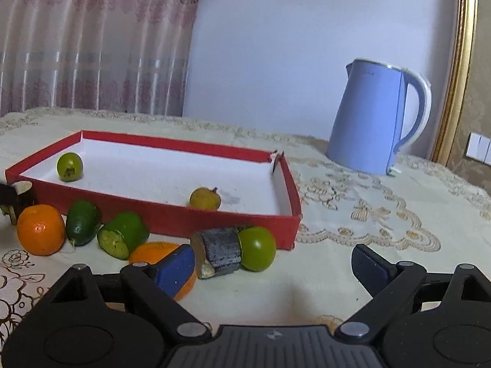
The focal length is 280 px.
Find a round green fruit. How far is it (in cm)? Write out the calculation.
Position in the image: (257, 248)
Edge pixels: (255, 226), (260, 271)
Size in pixels = √((260 − 255)² + (271 − 226)²) = 45 px
Real size ≈ 3.6 cm
Depth = focal length × real size ÷ size in pixels = 280 × 3.6 ÷ 45 = 22.4 cm
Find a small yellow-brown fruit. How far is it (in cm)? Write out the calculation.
Position in the image: (204, 198)
Edge pixels: (189, 197), (221, 199)
Size in pixels = √((221 − 189)² + (199 − 197)²) = 32 px
Real size ≈ 3.2 cm
Depth = focal length × real size ÷ size in pixels = 280 × 3.2 ÷ 32 = 28.0 cm
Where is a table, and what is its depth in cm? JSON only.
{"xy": [369, 202], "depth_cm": 39.5}
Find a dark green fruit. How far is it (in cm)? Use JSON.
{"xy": [83, 222], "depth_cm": 18.7}
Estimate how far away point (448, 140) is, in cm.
86.7
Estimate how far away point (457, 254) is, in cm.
28.3
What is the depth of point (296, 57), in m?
1.142
